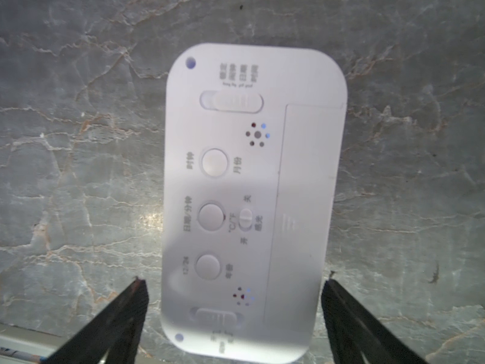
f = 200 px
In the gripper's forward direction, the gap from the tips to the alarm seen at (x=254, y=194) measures 15 millimeters.
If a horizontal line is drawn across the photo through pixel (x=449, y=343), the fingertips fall above it.
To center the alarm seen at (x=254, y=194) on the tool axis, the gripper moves 9 millimeters right and 41 millimeters up.
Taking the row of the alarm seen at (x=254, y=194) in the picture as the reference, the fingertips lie below it.
